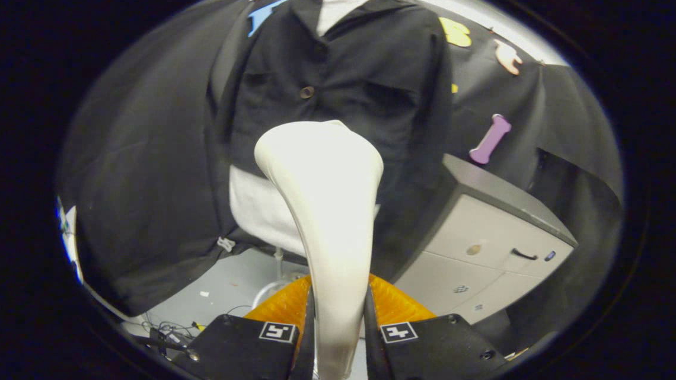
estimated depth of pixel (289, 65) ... 10.8 inches
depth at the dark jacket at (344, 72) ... 10.4 inches
